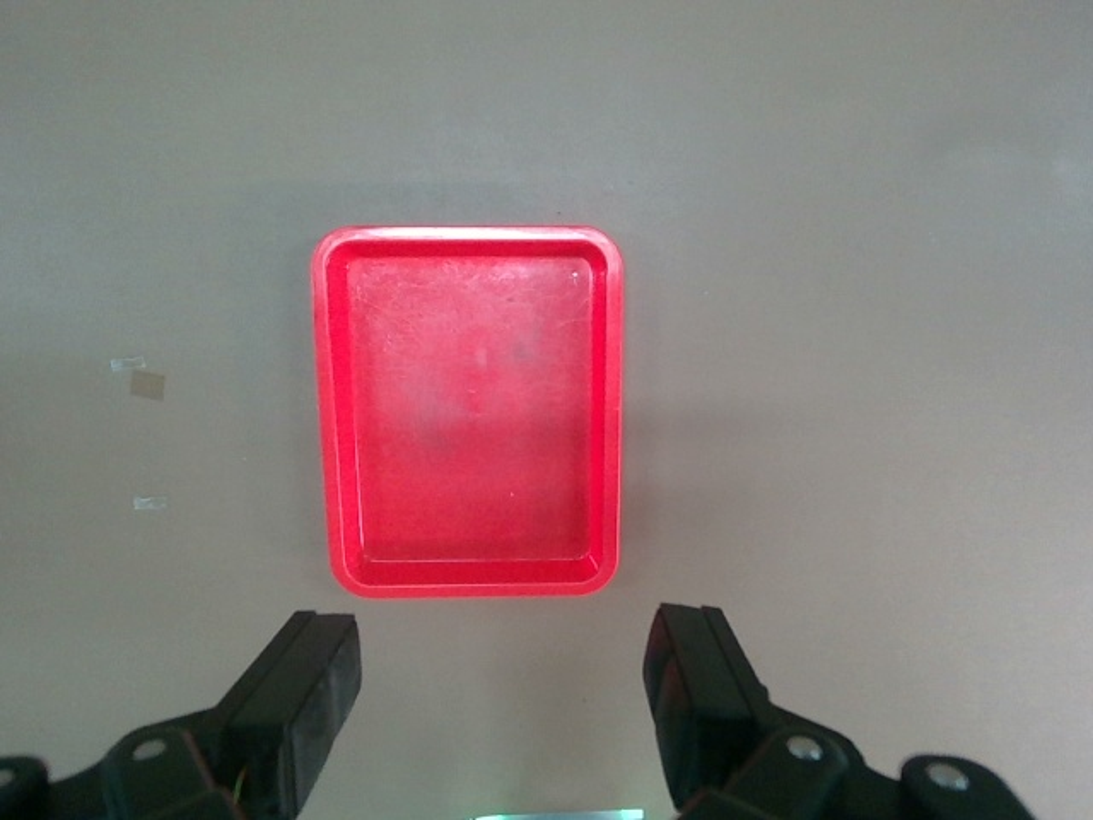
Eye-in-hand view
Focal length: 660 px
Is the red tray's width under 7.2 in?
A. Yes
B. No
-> B. No
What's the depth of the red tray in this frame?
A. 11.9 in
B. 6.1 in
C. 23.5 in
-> C. 23.5 in
